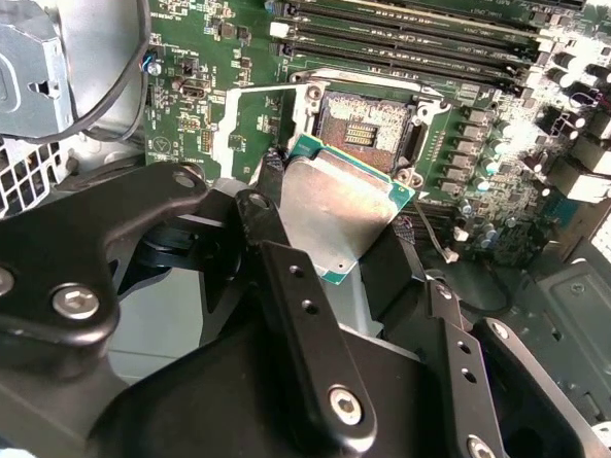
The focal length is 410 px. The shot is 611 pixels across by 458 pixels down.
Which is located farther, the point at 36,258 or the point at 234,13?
the point at 234,13

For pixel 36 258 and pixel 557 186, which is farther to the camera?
pixel 557 186

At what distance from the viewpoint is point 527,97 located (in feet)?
0.790

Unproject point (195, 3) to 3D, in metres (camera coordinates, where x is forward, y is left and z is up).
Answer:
(0.229, 0.062, 0.128)

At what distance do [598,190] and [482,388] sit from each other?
0.238m

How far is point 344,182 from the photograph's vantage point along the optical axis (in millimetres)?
141

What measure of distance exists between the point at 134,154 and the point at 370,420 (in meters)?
0.284

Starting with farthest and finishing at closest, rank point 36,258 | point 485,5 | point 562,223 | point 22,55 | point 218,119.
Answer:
point 562,223
point 218,119
point 485,5
point 22,55
point 36,258

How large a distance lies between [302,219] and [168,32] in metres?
0.166

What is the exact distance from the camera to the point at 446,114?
26.3 centimetres

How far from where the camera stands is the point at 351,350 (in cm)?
8.4

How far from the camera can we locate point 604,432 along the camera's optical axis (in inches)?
8.06

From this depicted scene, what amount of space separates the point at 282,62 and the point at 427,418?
0.221 metres

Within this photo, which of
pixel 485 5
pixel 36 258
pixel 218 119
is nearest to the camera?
pixel 36 258

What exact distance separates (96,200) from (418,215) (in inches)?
9.98

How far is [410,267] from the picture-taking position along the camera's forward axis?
128 millimetres

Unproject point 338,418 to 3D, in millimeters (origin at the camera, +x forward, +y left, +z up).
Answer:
(61, -5, -29)

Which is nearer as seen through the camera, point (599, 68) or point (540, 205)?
point (599, 68)

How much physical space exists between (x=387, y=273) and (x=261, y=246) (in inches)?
2.33

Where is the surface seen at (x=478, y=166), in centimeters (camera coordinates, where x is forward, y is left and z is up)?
(28.3, -12.0, 4.4)

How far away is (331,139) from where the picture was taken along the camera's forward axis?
27.1 centimetres

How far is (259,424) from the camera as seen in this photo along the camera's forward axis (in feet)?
0.206

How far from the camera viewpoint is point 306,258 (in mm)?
93
